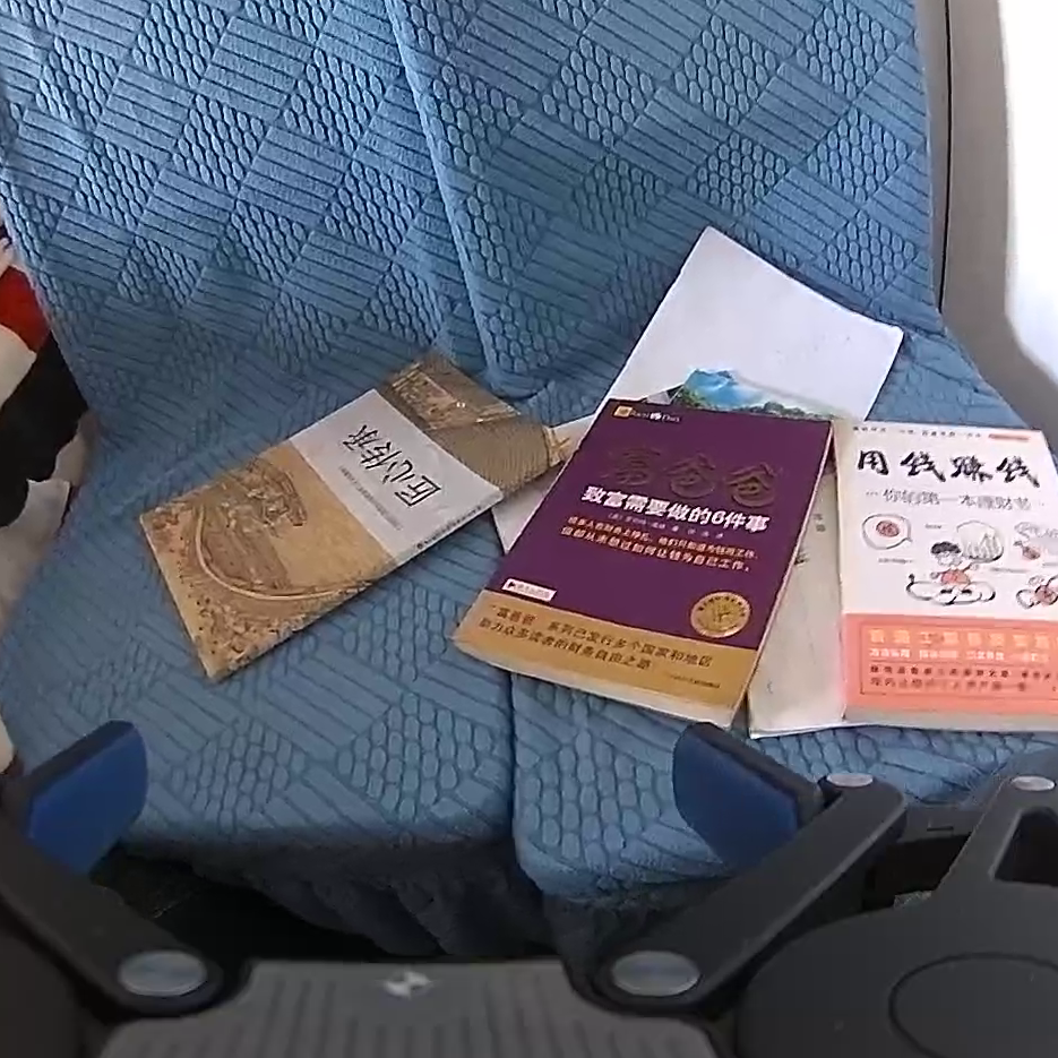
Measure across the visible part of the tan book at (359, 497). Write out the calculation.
Actual span ≈ 24.7 cm
Edge pixels: (174, 601), (516, 411)
Apparent span = √((516 - 174)² + (601 - 411)²) = 391 px
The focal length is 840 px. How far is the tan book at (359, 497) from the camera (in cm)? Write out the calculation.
Distance = focal length · actual span / apparent span = 840 · 24.7 / 391 = 53.1 cm
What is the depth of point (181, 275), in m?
0.597
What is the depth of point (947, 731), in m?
0.302
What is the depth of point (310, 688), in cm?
42.9
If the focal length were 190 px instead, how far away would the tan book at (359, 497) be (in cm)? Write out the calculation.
Distance = focal length · actual span / apparent span = 190 · 24.7 / 391 = 12.0 cm
